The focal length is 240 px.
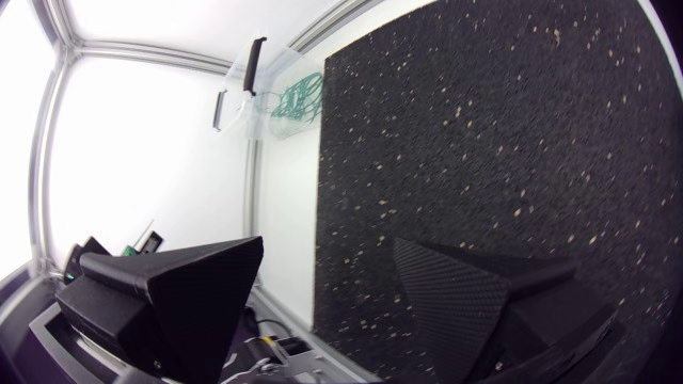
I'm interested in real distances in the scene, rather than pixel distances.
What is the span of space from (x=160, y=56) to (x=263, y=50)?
46.7 cm

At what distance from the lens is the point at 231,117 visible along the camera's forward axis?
1.968 ft

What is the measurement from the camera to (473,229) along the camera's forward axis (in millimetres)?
223

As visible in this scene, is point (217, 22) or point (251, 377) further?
point (217, 22)

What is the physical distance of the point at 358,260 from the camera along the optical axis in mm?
359

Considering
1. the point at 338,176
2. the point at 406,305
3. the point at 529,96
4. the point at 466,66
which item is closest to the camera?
the point at 529,96

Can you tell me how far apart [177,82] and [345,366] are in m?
0.867

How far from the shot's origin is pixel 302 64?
45.8 cm

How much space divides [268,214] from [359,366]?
470 mm

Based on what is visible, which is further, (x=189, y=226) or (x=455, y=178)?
(x=189, y=226)

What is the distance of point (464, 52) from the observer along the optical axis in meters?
0.235

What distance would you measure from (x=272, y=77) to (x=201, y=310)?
44.2 centimetres

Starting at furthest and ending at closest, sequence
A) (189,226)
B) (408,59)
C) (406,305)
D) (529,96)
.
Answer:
(189,226), (408,59), (406,305), (529,96)

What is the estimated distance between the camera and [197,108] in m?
0.665

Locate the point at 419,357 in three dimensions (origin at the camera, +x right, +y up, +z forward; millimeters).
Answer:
(119, -239, 245)

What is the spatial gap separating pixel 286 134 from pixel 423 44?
395mm

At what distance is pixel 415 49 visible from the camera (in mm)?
296

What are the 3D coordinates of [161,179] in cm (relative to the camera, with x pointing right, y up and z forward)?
(-50.4, 0.0, 59.3)

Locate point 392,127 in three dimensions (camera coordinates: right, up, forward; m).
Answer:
(0.085, 0.073, 0.327)

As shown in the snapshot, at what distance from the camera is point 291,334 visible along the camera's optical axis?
456 millimetres

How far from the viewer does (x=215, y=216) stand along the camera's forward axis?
693 millimetres

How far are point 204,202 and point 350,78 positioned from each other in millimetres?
562

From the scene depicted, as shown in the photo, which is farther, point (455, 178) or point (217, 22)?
point (217, 22)
